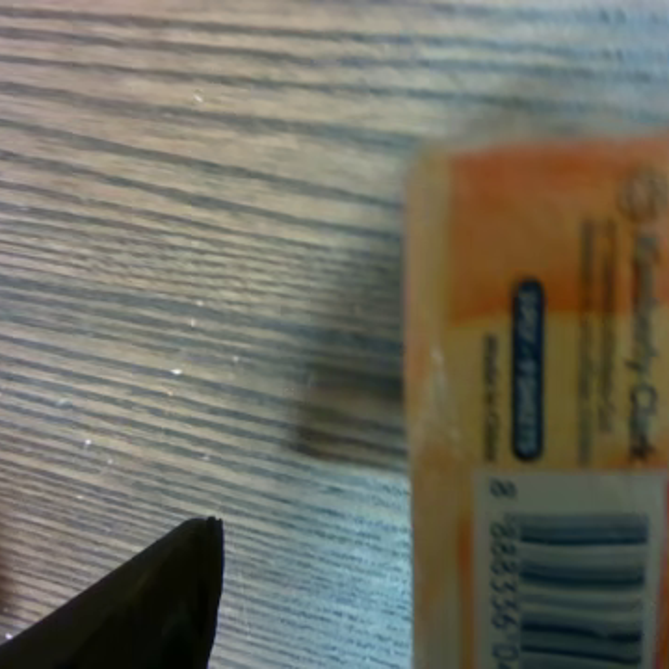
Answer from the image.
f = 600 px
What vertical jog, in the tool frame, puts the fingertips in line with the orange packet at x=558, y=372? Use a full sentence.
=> The vertical component of the orange packet at x=558, y=372's offset from the gripper axis, in the wrist image, is 4.9 centimetres up.
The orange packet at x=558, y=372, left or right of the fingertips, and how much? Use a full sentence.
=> With respect to the gripper tips, the lateral displacement of the orange packet at x=558, y=372 is 1.1 centimetres right.
